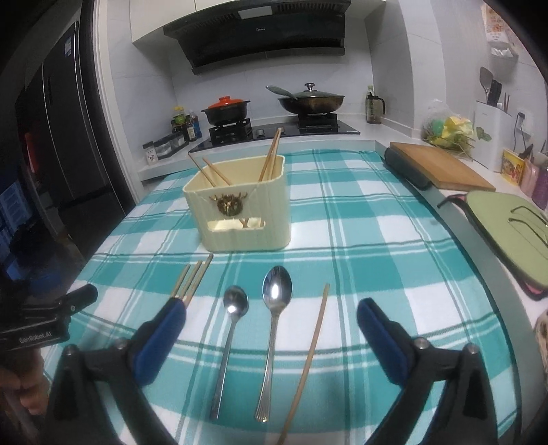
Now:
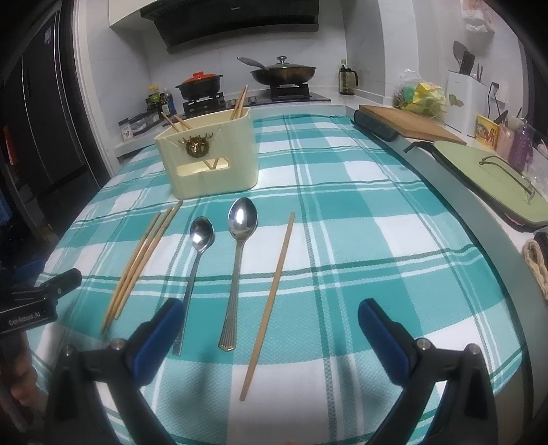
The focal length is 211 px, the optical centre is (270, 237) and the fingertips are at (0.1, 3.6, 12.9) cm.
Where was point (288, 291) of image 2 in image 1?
[320, 370]
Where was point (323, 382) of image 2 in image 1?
out of view
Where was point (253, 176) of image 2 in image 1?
[287, 234]
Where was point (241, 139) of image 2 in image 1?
[275, 199]
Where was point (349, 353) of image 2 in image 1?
[366, 425]
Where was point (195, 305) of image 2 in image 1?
[230, 378]
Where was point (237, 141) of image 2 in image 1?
[271, 202]
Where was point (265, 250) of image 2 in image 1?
[299, 326]
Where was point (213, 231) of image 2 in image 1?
[248, 300]
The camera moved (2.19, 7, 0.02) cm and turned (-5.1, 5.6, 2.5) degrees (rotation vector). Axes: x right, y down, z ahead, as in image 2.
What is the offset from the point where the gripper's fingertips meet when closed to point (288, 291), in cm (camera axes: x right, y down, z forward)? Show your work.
Match in image 1: (320, 370)
Lens distortion: too large to triangulate
Estimated depth ≈ 20.5 cm
Right of the camera ≈ 1.9 cm
Down from the camera ≈ 5.5 cm
Offset = (right, down, depth) - fingertips = (1.9, 5.5, 20.5) - (0.1, 3.6, 12.9) = (1.8, 1.9, 7.6) cm
Would closing now pinch that exact spot? no
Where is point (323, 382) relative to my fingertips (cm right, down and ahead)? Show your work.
Match in image 1: out of view, so can't triangulate
Estimated depth ≈ 13.4 cm
Right of the camera ≈ 4.2 cm
Down from the camera ≈ 11.5 cm
Offset = (right, down, depth) - fingertips = (4.2, 11.5, 13.4) - (0.1, 3.6, 12.9) = (4.1, 7.9, 0.5) cm
Would closing now pinch that exact spot? no
